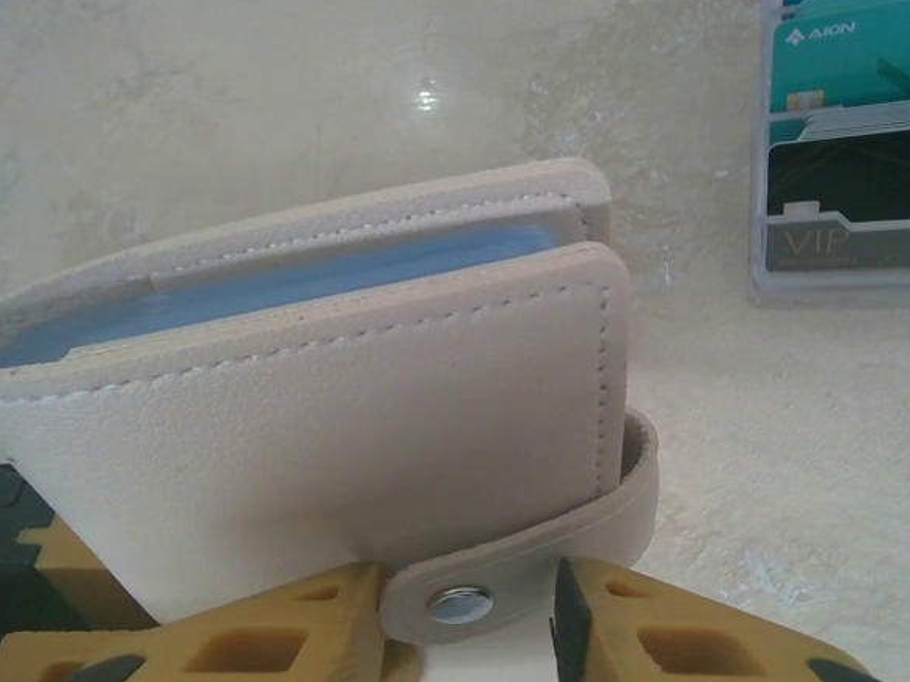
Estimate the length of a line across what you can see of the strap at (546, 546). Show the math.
True size ≈ 4.7 cm
Endpoints: (410, 643), (656, 469)
Size in pixels = √((656 − 410)² + (643 − 469)²) = 301 px
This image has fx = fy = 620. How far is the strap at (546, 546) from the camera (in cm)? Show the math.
Depth = focal length × true size ÷ size in pixels = 620 × 4.7 ÷ 301 = 9.7 cm
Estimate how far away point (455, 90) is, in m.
0.312
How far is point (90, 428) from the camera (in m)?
0.064
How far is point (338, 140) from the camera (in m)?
0.339
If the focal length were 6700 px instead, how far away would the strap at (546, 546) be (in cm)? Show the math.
Depth = focal length × true size ÷ size in pixels = 6700 × 4.7 ÷ 301 = 104.6 cm
